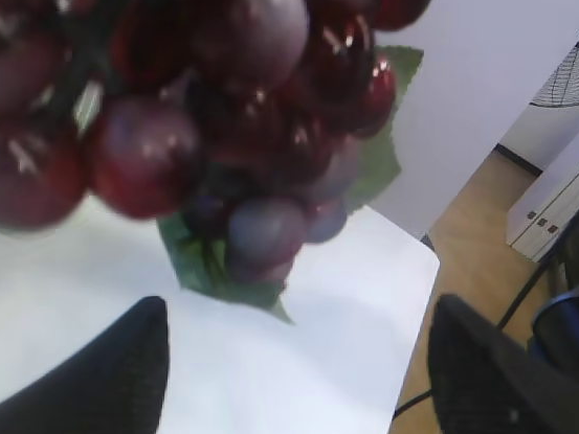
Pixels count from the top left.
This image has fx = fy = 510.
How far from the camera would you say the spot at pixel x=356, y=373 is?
52.9 centimeters

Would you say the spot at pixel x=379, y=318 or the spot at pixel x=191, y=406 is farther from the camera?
the spot at pixel x=379, y=318

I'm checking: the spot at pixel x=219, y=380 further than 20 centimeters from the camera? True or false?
true

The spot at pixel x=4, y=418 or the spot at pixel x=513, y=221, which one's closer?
the spot at pixel x=4, y=418

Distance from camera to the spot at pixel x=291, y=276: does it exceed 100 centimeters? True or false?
false

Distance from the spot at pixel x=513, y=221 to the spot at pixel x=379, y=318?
211.6 centimeters

